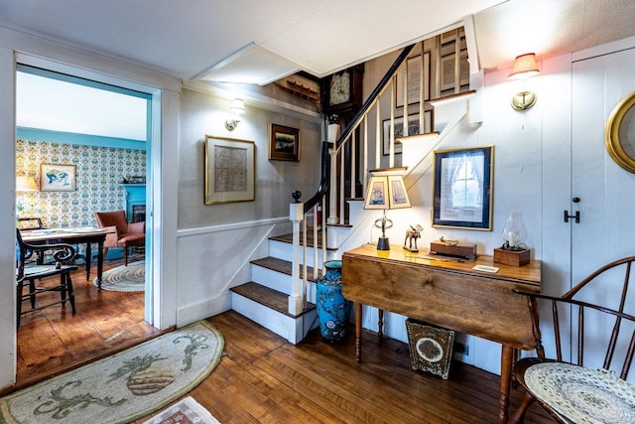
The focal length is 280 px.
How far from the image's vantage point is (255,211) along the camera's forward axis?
313 centimetres

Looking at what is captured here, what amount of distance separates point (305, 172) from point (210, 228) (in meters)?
1.45

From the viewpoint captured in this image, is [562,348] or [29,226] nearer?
[562,348]

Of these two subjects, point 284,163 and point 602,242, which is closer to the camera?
point 602,242

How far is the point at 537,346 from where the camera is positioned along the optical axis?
4.41 ft

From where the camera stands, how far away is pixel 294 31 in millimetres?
1713

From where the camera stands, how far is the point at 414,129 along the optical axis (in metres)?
3.07

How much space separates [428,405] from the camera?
5.33 ft

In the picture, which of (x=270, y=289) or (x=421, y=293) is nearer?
(x=421, y=293)

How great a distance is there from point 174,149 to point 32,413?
190 centimetres

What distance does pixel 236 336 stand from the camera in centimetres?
239

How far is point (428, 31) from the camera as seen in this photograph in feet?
5.65

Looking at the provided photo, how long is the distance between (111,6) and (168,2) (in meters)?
0.31

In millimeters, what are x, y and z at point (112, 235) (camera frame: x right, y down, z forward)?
(-3355, 390, 4617)

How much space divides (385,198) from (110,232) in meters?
4.51

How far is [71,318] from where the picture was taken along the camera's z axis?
269cm

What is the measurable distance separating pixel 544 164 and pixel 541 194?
18 cm

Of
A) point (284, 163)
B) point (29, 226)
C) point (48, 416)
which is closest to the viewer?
point (48, 416)

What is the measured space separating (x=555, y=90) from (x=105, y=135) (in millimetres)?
6155

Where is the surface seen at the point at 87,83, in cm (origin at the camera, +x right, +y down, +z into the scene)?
(-175, -98, 215)

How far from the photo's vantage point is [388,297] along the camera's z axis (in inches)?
71.3

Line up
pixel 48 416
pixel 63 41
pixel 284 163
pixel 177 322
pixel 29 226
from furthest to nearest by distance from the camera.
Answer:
pixel 29 226 → pixel 284 163 → pixel 177 322 → pixel 63 41 → pixel 48 416

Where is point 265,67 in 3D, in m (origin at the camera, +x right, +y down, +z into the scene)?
(-0.42, -1.17, 2.27)
